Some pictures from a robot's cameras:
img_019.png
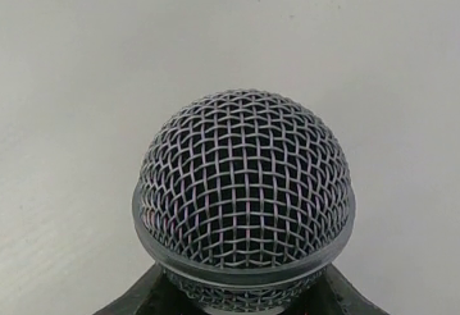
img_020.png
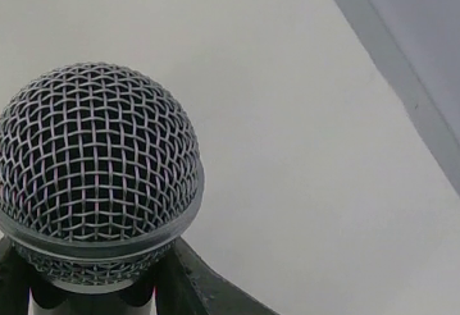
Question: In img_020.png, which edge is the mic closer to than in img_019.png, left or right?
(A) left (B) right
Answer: (A) left

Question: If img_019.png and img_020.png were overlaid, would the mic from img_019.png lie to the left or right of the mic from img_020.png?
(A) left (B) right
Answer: (B) right

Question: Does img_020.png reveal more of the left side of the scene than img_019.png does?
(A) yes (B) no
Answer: (B) no

